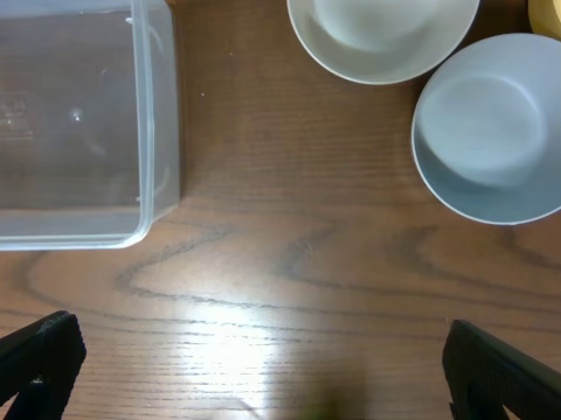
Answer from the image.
* **gripper lateral delta to the container near (33, 162):** left: 19 cm
* **the container near (33, 162) forward separation from the gripper tips along the gripper's pointing direction:** 23 cm
